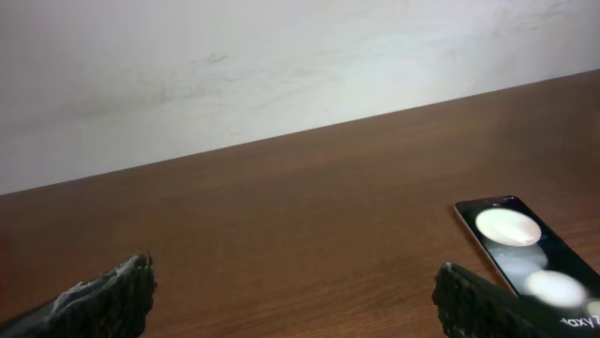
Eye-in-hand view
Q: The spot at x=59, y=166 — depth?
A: 23.5 inches
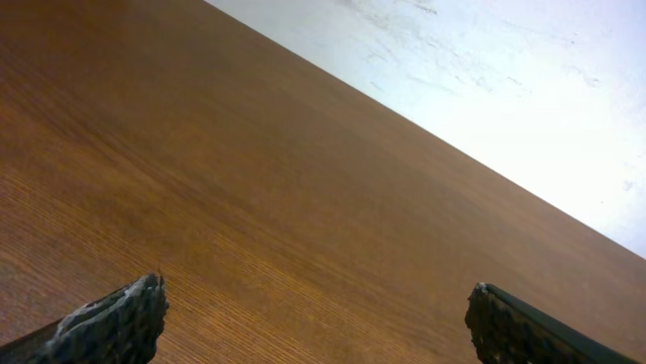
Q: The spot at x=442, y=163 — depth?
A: 21.5 inches
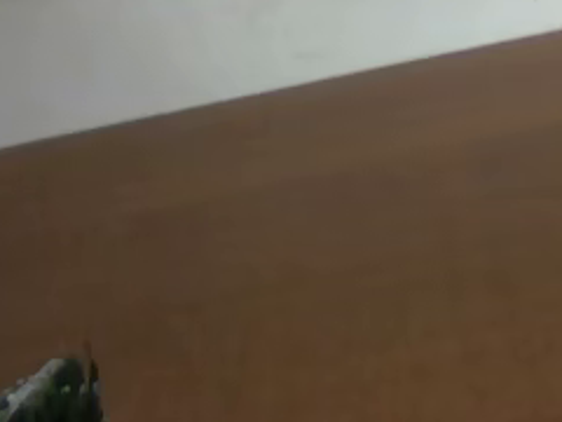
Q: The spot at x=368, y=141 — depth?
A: 20.7 inches
